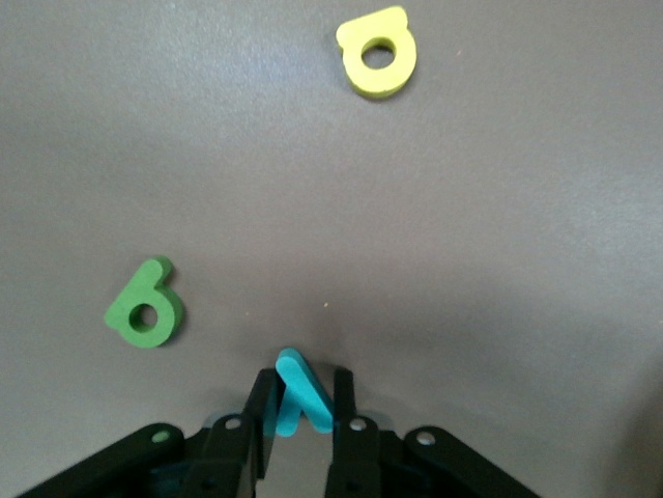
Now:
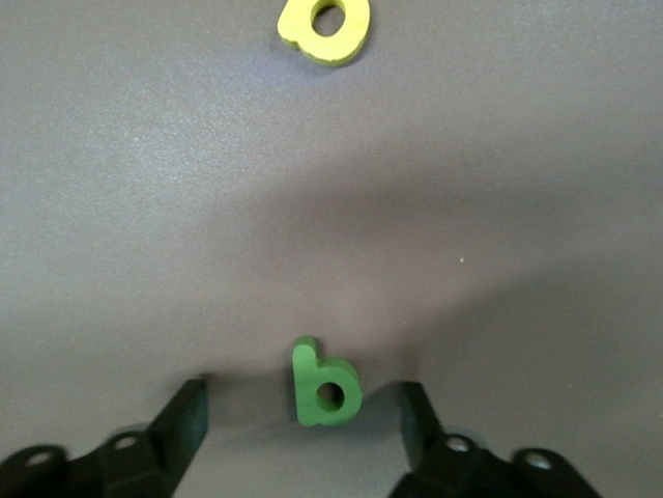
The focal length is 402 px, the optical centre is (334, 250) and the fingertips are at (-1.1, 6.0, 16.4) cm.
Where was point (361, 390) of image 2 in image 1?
[170, 332]
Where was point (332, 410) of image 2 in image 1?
[135, 329]
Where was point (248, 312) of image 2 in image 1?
[141, 204]
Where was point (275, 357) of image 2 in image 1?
[131, 254]
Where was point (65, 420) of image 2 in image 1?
out of view
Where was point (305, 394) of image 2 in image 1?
[128, 300]
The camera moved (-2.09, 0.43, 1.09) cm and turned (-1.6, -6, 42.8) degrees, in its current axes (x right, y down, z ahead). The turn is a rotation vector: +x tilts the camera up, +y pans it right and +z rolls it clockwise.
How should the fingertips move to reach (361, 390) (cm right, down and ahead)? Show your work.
Same point in image 1: (170, 332)
Lens distortion: small
Without the rotation = (170, 332) rotated by (1.6, 6, -42.8) degrees = (305, 391)
Shift in x = 305 − 361 = -56 px
Pixels from centre = 305 − 334 = -29 px
Depth = (focal length × move right − pixels from centre × move ahead) / shift = (402 × (-2.09) − (-29) × 1.09) / (-56) = (-840.18 − (-31.61)) / (-56) = -808.57 / (-56) = 14.4 cm
Right of the camera = (x − centre x) × depth / focal length = (361 − 334) × 14.4 / 402 = 1.0 cm
Down from the camera = (y − centre y) × depth / focal length = (390 − 250) × 14.4 / 402 = 5.0 cm
Offset = (right, down, depth) − fingertips = (1.0, 5.0, 14.4) − (-1.1, 6.0, 16.4) = (2.1, -1.0, -2.0) cm
Would the fingertips close on that exact spot? maybe
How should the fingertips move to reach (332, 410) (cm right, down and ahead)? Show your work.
Same point in image 1: (135, 329)
Lens distortion: small
Without the rotation = (135, 329) rotated by (1.6, 6, -42.8) degrees = (279, 410)
Shift in x = 279 − 332 = -53 px
Pixels from centre = 279 − 334 = -55 px
Depth = (focal length × move right − pixels from centre × move ahead) / shift = (402 × (-2.09) − (-55) × 1.09) / (-53) = (-840.18 − (-59.95)) / (-53) = -780.23 / (-53) = 14.7 cm
Right of the camera = (x − centre x) × depth / focal length = (332 − 334) × 14.7 / 402 = -0.1 cm
Down from the camera = (y − centre y) × depth / focal length = (410 − 250) × 14.7 / 402 = 5.9 cm
Offset = (right, down, depth) − fingertips = (-0.1, 5.9, 14.7) − (-1.1, 6.0, 16.4) = (1.0, -0.1, -1.7) cm
Would the fingertips close on that exact spot? yes
